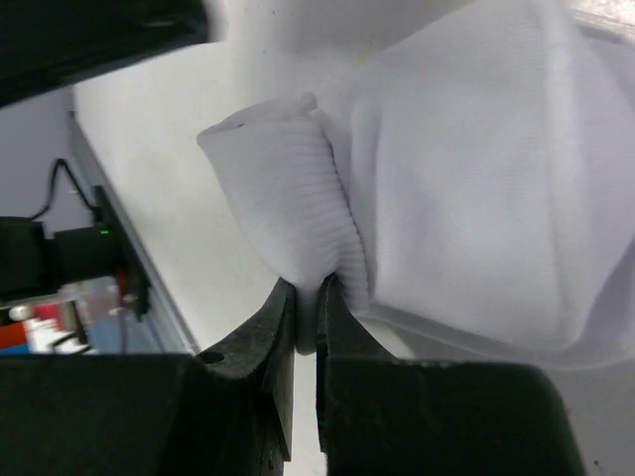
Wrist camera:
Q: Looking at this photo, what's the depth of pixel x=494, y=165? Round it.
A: 0.10 m
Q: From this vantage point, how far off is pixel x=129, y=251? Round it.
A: 0.42 m
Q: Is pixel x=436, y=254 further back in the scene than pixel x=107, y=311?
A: No
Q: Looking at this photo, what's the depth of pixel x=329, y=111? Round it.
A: 0.15 m
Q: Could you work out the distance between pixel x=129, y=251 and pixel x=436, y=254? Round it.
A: 0.39 m
